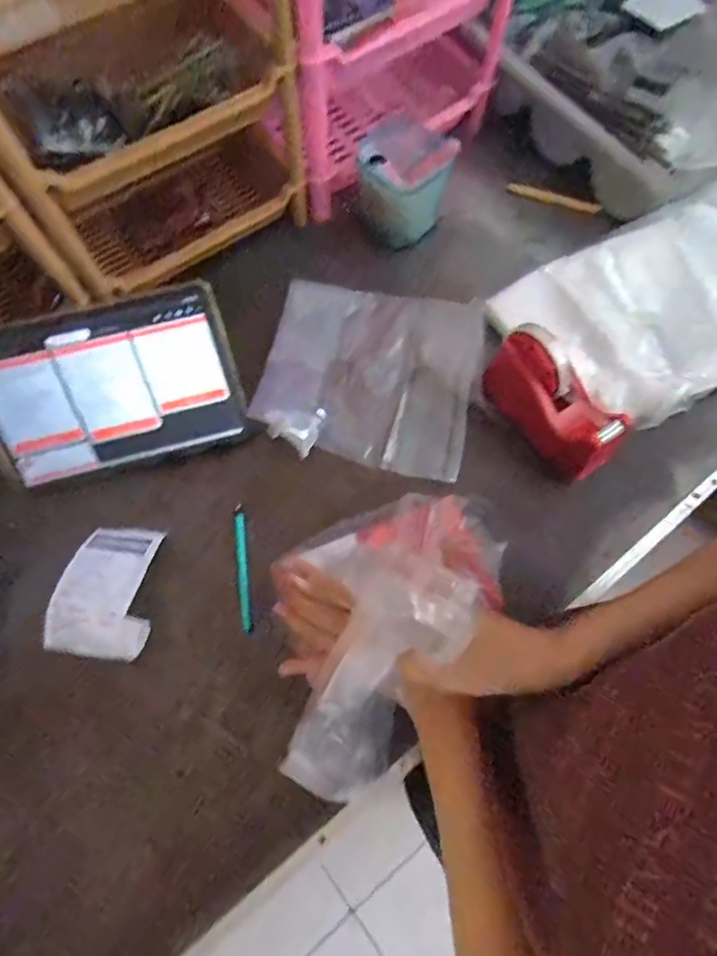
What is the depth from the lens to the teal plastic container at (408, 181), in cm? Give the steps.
Edge pixels: (401, 113), (401, 249)
True size parallel to the image plane ≈ 17.1 cm
Size in the image = 249 - 113 = 136 px
Focal length ≈ 520 px
Distance = focal length · true size / size in the image = 520 · 17.1 / 136 = 65.4 cm
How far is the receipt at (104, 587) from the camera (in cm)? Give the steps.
Edge pixels: (112, 528), (91, 658)
True size parallel to the image plane ≈ 13.0 cm
Size in the image = √((112 - 91)² + (658 - 528)²) = 132 px
Distance = focal length · true size / size in the image = 520 · 13.0 / 132 = 51.2 cm
